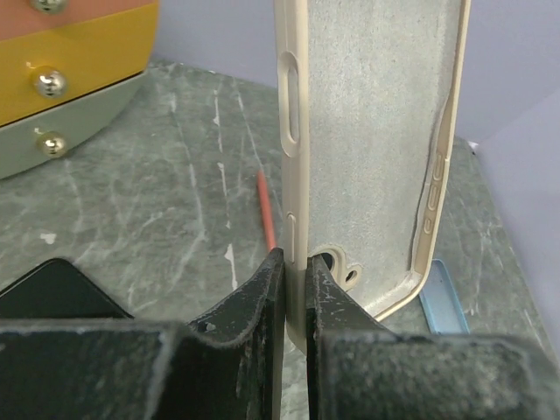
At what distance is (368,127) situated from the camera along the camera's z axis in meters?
0.125

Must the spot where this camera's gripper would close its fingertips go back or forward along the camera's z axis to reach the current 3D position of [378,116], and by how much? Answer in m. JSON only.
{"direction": "back", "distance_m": 0.023}

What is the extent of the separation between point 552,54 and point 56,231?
804mm

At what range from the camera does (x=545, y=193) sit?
72.8 cm

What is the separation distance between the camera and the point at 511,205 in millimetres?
791

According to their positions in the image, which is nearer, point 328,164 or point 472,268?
point 328,164

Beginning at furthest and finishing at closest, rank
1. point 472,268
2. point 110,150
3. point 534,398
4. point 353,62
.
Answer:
point 472,268 > point 110,150 > point 353,62 > point 534,398

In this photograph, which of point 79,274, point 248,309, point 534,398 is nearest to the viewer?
point 534,398

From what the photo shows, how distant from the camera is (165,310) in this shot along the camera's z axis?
15.42 inches

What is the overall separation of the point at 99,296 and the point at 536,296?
78.9cm

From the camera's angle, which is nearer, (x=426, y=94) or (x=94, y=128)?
(x=426, y=94)

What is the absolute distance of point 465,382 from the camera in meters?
0.031

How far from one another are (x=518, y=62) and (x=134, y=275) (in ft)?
2.322

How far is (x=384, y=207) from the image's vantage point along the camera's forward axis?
145 mm

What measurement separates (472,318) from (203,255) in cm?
44.6

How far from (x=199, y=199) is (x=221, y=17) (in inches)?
9.41

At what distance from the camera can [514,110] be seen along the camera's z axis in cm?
76.8

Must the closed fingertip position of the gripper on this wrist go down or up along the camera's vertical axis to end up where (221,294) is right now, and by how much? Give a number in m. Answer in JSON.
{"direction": "down", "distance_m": 0.075}

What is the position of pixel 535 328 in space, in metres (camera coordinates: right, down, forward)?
(0.474, 0.220, 0.651)

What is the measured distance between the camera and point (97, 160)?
431 mm

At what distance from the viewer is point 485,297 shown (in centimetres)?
62.4

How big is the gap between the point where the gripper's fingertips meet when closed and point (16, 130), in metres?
0.287

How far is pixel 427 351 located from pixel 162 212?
430 millimetres

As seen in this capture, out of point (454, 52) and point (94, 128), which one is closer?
point (454, 52)

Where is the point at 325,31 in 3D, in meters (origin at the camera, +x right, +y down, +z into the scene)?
(0.013, -0.050, 0.105)

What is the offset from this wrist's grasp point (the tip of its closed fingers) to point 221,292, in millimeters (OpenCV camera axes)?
(-71, 73, 276)

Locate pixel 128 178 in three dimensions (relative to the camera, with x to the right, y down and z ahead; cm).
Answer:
(-16.8, -3.6, 43.8)
